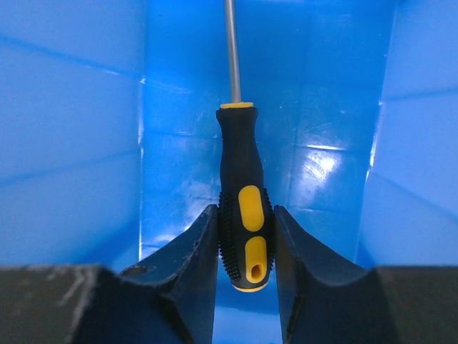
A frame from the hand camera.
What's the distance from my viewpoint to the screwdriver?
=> 12.4 cm
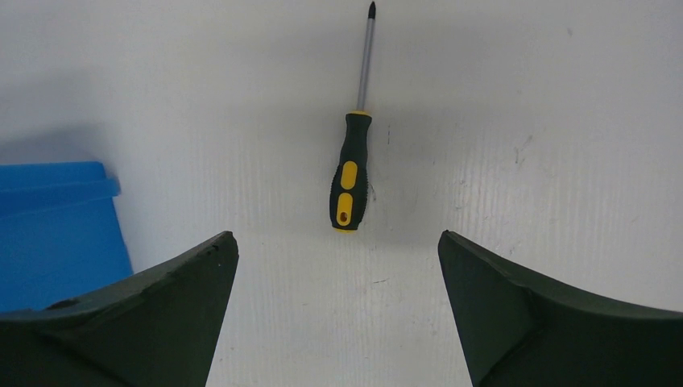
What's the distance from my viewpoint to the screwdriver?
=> 23.2 cm
